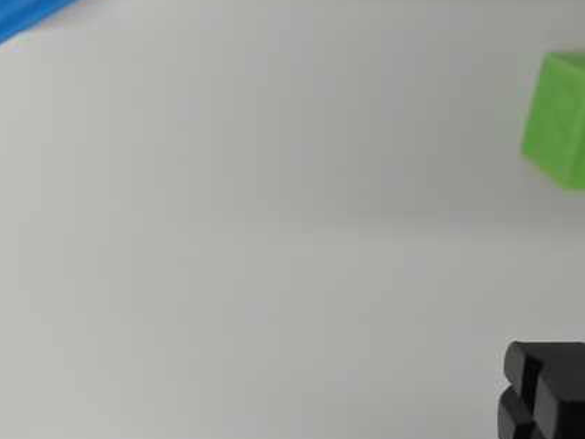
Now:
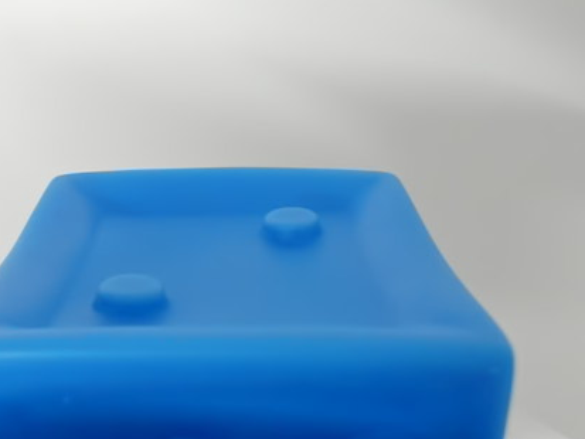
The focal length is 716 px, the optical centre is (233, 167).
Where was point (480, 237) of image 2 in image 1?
out of view
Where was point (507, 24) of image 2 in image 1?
out of view
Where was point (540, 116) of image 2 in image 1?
out of view
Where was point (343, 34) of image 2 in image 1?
out of view
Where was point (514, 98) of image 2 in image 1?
out of view
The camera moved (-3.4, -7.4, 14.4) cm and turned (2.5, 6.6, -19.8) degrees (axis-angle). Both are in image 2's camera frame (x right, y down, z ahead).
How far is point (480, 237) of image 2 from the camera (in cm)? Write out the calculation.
Same point in image 1: out of view, so can't triangulate
Depth by eye ≈ 23.2 cm
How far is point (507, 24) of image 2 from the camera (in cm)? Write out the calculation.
Same point in image 1: out of view, so can't triangulate
Depth by eye ≈ 21.2 cm
